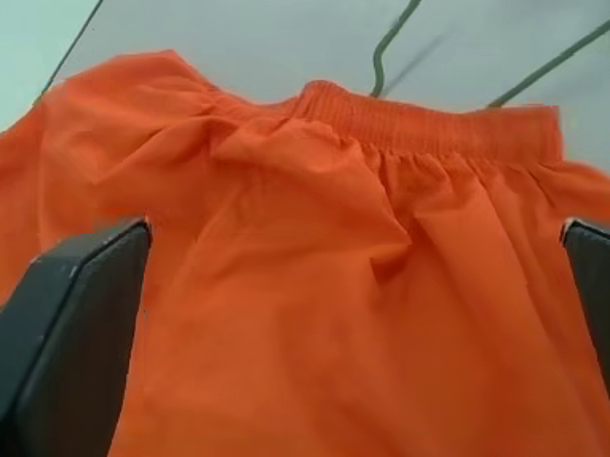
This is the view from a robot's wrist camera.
> Which is further off, the point at [511, 35] or the point at [475, 315]? Answer in a sentence.
Seen from the camera, of the point at [511, 35] and the point at [475, 315] the further one is the point at [511, 35].
> What's the camera depth reading for the point at [583, 258]? Answer in centimeters. Roughly is fine. Answer in a sentence.
The point at [583, 258] has a depth from the camera of 10 cm.
> From where this photo was taken, how far away is the point at [404, 275]? Answer in centimeters. Roughly is fine. Answer in a sentence.
Looking through the camera, the point at [404, 275] is about 27 cm away.
> Where along the depth axis is the point at [233, 424], counting from the camera? Answer in centimeters. Roughly is fine. Answer in a sentence.
The range from the camera to the point at [233, 424] is 24 cm.
> Roughly how far is the point at [91, 238] from the point at [475, 315] in the actual scene? Answer in centimeters. Roughly is fine. Answer in a sentence.
The point at [475, 315] lies at a distance from the point at [91, 238] of about 19 cm.
> Say whether the point at [275, 138] is located less than 60 cm from the camera that shot this. True or false?
True
